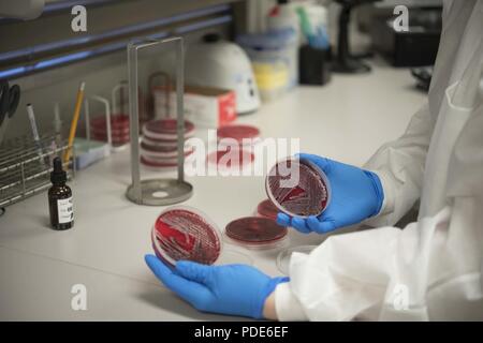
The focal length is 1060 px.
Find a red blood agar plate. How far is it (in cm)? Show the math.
Location: (186, 236)
Endpoints: (152, 227), (221, 247)
Size in the image = √((221 − 152)² + (247 − 227)²) = 72 px
True size ≈ 9.9 cm
Depth = focal length × true size / size in the image = 1060 × 9.9 / 72 = 145.8 cm
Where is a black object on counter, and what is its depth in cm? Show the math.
Location: (410, 40)
Endpoints: (374, 46), (440, 31)
Size in the image = √((440 − 374)² + (46 − 31)²) = 68 px
True size ≈ 17.0 cm
Depth = focal length × true size / size in the image = 1060 × 17.0 / 68 = 265.0 cm
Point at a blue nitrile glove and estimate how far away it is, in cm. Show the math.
Location: (218, 286)
Endpoints: (146, 263), (267, 296)
Size in the image = √((267 − 146)² + (296 − 263)²) = 125 px
True size ≈ 16.4 cm
Depth = focal length × true size / size in the image = 1060 × 16.4 / 125 = 139.1 cm
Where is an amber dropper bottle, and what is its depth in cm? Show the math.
Location: (60, 198)
Endpoints: (57, 158), (62, 228)
Size in the image = √((62 − 57)² + (228 − 158)²) = 70 px
True size ≈ 10.6 cm
Depth = focal length × true size / size in the image = 1060 × 10.6 / 70 = 160.5 cm
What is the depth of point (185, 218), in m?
1.474
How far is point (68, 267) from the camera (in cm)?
149.1
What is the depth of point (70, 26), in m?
1.826
